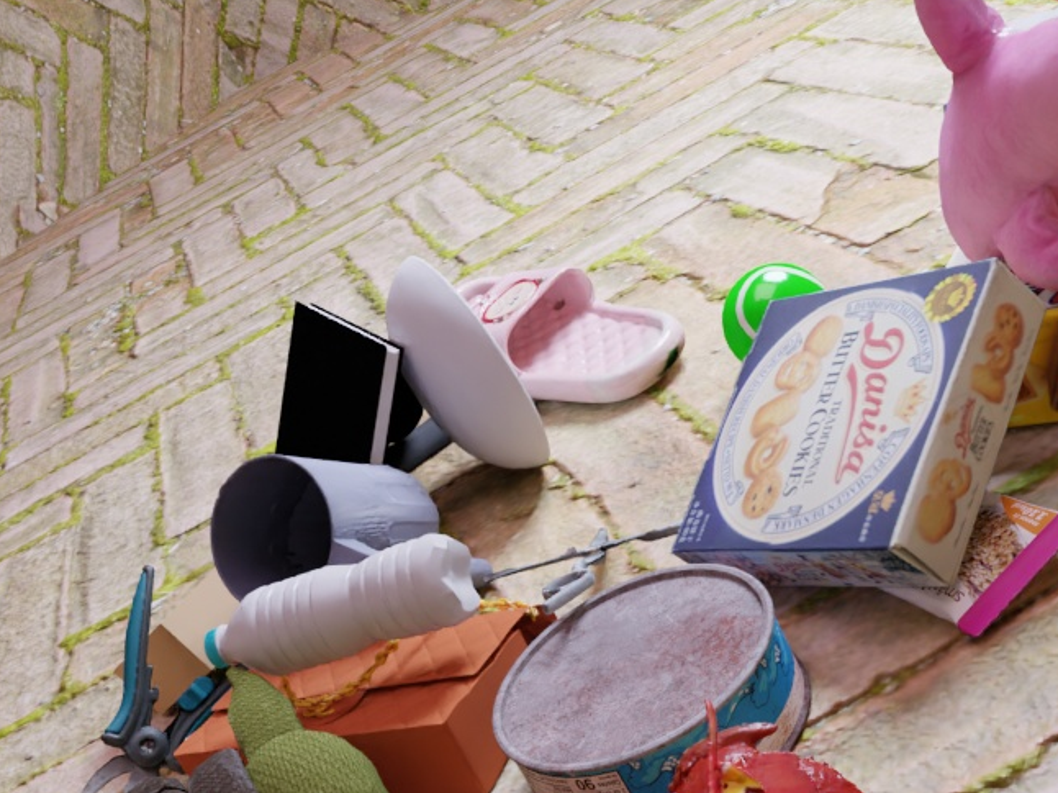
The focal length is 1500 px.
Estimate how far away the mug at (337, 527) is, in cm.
82.2
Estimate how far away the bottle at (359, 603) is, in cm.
70.8
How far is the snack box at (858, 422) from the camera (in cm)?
68.4
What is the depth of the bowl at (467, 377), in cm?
91.6
